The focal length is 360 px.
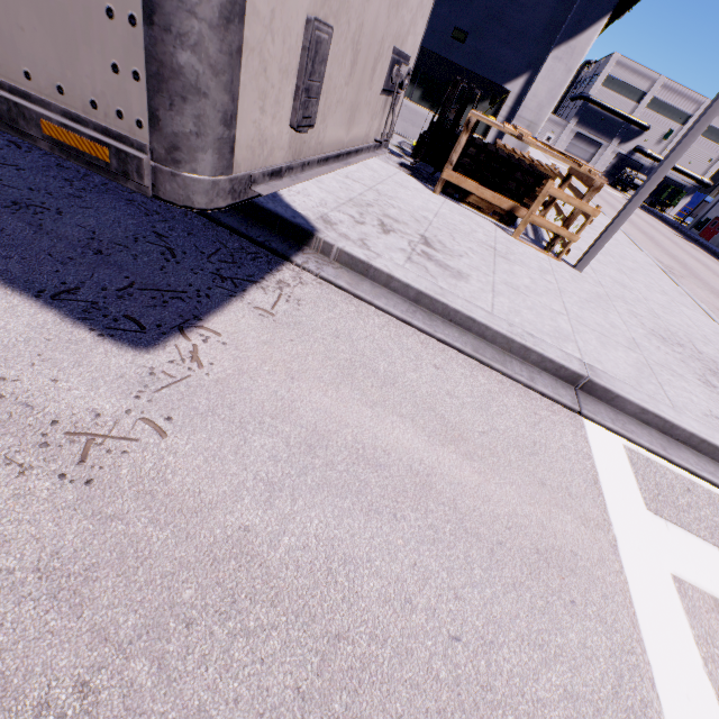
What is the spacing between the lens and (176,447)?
82.5 inches

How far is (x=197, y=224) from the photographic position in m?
3.95

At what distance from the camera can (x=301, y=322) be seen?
3.37 meters

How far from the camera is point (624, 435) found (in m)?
3.95

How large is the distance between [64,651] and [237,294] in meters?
2.59

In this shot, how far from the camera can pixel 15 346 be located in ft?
7.15

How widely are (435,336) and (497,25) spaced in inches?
501

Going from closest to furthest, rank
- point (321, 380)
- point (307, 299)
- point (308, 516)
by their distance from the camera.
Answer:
point (308, 516)
point (321, 380)
point (307, 299)

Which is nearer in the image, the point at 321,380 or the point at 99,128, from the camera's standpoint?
the point at 99,128

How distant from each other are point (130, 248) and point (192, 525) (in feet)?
8.56

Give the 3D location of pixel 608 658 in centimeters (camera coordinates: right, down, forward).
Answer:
(147, 177, 213)

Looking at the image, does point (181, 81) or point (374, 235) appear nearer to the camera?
point (181, 81)

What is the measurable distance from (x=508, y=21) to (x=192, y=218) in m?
12.8

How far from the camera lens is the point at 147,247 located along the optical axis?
334cm

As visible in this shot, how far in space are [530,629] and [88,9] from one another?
128 inches

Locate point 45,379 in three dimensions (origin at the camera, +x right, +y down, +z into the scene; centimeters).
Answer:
(-184, 12, 210)

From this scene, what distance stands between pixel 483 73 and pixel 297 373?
13.8 m

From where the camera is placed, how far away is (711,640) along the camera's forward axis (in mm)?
2488

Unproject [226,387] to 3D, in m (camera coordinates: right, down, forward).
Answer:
(-0.94, 0.19, 2.53)

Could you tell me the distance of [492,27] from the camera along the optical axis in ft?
36.5

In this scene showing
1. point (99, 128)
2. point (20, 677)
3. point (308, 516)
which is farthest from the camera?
point (308, 516)

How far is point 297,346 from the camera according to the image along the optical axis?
311 cm

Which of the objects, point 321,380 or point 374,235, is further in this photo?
point 374,235
